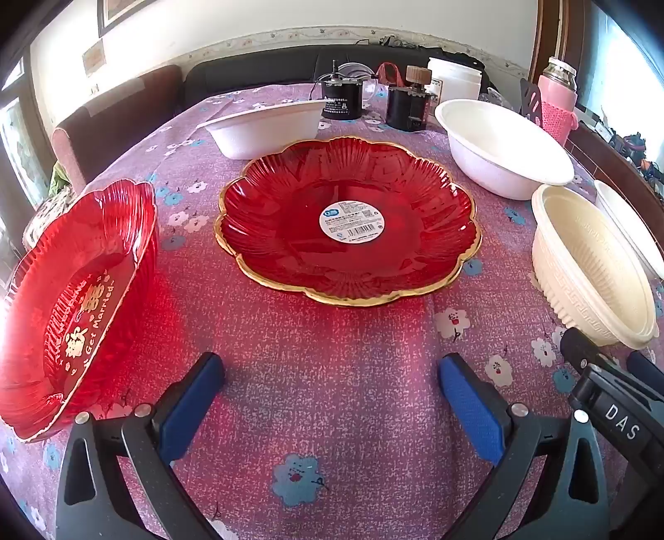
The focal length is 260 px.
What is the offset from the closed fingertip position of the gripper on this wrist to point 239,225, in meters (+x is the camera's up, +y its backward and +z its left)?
(0.065, -0.006, 0.052)

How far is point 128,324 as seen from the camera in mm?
84

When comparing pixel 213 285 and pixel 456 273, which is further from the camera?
pixel 213 285

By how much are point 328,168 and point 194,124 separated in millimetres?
325

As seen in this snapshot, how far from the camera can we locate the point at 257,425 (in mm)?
92

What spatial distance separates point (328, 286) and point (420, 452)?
8.6cm

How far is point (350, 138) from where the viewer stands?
0.180 m

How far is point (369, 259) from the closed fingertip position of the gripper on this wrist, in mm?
52

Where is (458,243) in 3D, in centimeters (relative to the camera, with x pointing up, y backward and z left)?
(2.0, -12.7, -7.0)

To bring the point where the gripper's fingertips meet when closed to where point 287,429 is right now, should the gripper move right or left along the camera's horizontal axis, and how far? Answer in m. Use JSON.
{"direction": "left", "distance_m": 0.018}

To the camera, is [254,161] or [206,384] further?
[254,161]

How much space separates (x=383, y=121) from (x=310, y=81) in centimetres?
111.9

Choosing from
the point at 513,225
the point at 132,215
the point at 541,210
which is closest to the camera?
the point at 541,210

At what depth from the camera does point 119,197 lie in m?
0.136

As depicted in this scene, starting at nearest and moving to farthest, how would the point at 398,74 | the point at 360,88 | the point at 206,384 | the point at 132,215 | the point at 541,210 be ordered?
the point at 206,384 < the point at 541,210 < the point at 132,215 < the point at 360,88 < the point at 398,74

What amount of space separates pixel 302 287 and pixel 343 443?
0.067 m

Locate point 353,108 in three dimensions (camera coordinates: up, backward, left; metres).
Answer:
(0.230, -0.288, -0.030)

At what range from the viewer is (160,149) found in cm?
27.1

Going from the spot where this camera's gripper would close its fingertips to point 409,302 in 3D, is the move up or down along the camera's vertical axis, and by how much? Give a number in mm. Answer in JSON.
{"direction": "up", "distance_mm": 23}

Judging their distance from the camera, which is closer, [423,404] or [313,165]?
[423,404]

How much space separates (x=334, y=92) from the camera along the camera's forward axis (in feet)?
0.876

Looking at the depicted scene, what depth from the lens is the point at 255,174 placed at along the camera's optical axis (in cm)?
16.1

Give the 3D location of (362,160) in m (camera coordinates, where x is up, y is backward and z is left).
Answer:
(0.092, -0.183, -0.024)

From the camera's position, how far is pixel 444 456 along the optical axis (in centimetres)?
8.2

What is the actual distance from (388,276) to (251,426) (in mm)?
98

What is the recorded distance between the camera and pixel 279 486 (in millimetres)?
76

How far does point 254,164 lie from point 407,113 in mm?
217
